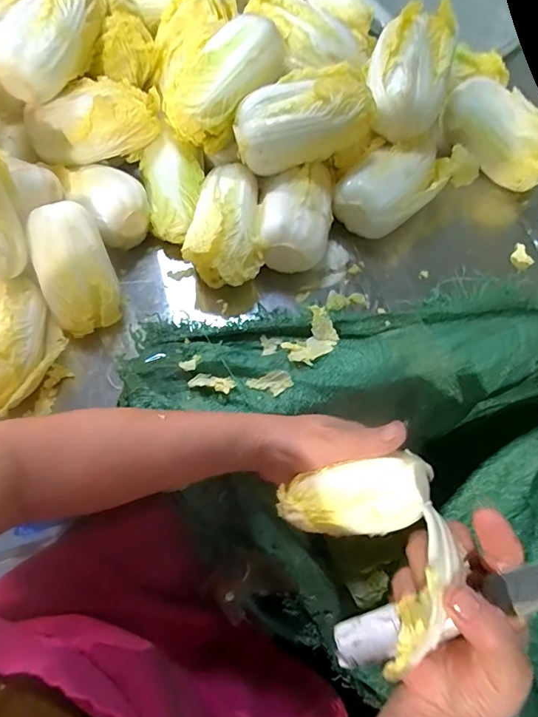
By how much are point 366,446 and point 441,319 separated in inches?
8.29

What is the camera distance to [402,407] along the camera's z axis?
1.396ft

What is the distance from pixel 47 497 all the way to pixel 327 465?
207 mm

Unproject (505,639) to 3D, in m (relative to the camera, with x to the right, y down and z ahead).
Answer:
(0.123, 0.149, 0.228)

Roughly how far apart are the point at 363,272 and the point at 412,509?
283 millimetres

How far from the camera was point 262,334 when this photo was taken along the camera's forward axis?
43.5 cm

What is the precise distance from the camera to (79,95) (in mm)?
418

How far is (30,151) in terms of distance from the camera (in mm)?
454

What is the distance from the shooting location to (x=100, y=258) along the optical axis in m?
0.404

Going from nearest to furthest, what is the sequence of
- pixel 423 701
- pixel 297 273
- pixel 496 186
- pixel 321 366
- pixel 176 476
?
pixel 423 701 < pixel 176 476 < pixel 321 366 < pixel 297 273 < pixel 496 186

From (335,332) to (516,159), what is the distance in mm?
274

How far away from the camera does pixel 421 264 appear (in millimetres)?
493

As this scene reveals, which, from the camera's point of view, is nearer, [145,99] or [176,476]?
[176,476]

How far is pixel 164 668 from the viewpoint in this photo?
0.405 metres

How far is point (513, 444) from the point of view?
1.610 feet

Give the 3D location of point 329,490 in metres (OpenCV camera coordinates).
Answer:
(0.041, 0.093, 0.297)

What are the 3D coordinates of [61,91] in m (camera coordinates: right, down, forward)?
(-0.206, -0.261, 0.420)

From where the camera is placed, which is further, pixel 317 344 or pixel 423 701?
pixel 317 344

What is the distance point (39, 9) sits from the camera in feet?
1.246

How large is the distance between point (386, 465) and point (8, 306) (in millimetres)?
354

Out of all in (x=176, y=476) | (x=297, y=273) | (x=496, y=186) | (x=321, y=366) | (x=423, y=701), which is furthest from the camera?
(x=496, y=186)

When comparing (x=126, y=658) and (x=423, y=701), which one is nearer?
(x=423, y=701)

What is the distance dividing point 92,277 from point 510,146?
17.79 inches
